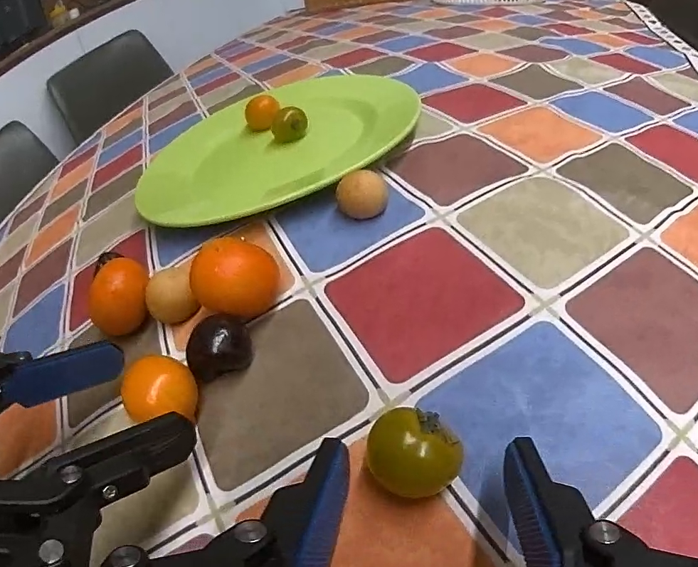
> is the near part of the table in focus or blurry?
Mostly in focus, slightly soft
> What's the range from the camera to the green plate at x=207, y=189? Roughly is fine. Reply in plain English.
It's about 300 millimetres away.
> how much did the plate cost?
Can't tell the plate's price from a photo.
> Please tell me the depth of the green persimmon at x=413, y=452 as seen from the camera. Roughly is fine. Reply in plain English.
116 millimetres from the camera.
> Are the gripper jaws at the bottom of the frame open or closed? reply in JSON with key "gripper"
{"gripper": "open"}
